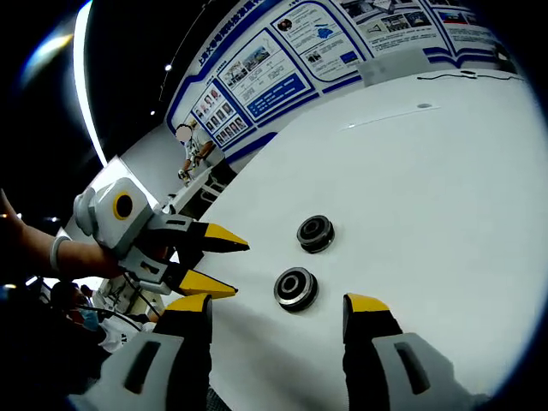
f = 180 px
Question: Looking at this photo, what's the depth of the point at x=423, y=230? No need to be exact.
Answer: 13 cm.

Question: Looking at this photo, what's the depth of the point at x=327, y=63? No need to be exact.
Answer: 148 cm.

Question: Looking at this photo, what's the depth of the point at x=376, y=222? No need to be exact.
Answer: 17 cm.

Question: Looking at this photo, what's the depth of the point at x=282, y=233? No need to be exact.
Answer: 26 cm.

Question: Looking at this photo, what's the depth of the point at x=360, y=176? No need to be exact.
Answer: 25 cm.

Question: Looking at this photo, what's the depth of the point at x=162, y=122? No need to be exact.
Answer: 346 cm.

